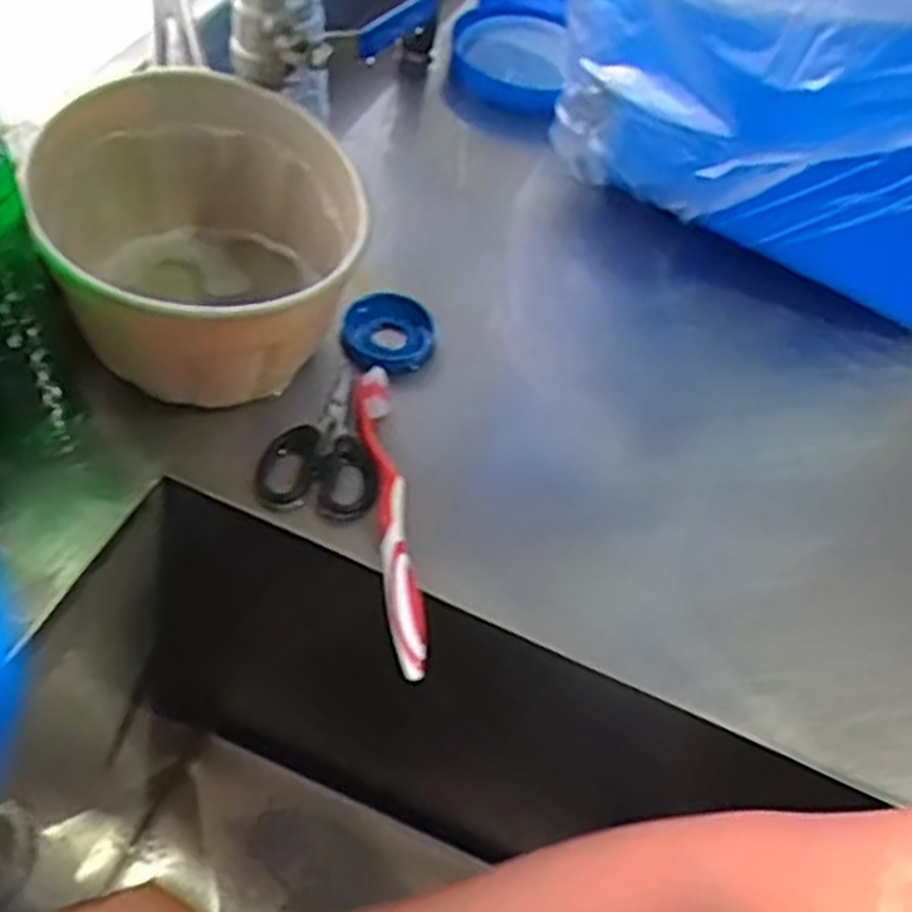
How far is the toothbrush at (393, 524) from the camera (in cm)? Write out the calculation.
Edge pixels: (367, 371), (417, 682)
Actual span across the line of sight ≈ 16.7 cm
Apparent span = sqrt((417 - 367)^2 + (682 - 371)^2) = 315 px
Focal length ≈ 930 px
Distance = focal length * actual span / apparent span = 930 * 16.7 / 315 = 49.3 cm
